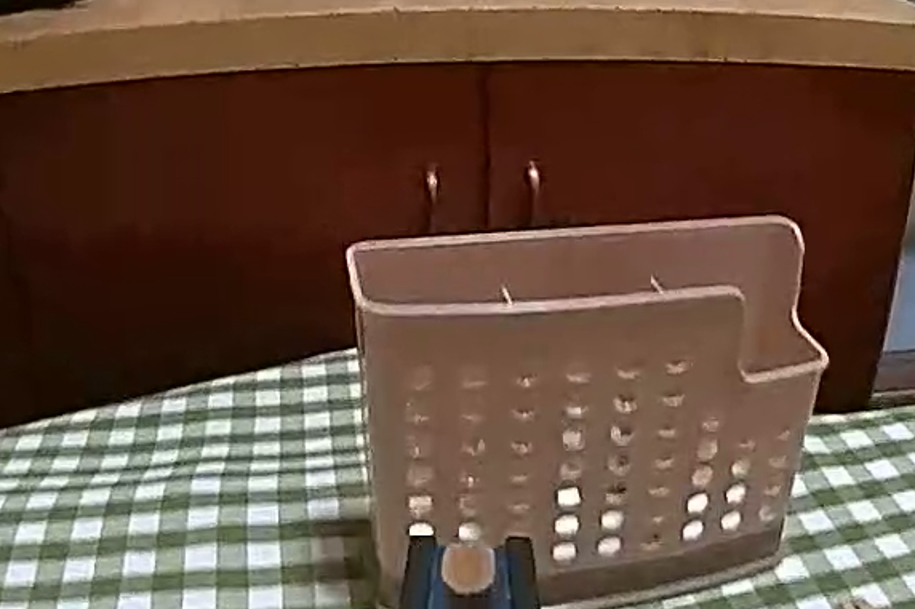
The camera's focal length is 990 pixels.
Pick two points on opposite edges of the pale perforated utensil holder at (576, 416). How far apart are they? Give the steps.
Actual size ≈ 15.5 cm
Edge pixels: (582, 229), (607, 599)
Apparent size = √((607 - 582)² + (599 - 229)²) = 371 px
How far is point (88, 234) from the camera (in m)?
0.694
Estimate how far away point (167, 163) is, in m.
0.679
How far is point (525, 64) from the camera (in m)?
0.684
